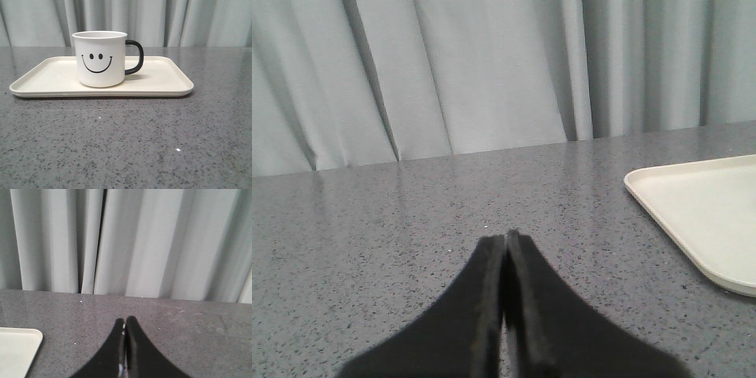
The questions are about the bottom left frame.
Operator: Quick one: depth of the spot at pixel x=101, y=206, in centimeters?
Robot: 57.4
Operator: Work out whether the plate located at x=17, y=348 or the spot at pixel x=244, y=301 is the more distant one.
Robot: spot at pixel x=244, y=301
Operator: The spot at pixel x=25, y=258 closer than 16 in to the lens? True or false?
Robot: False
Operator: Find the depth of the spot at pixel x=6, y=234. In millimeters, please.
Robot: 618
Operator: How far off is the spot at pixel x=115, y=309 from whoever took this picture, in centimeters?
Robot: 61.4
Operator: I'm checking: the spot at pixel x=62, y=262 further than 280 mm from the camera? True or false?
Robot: True
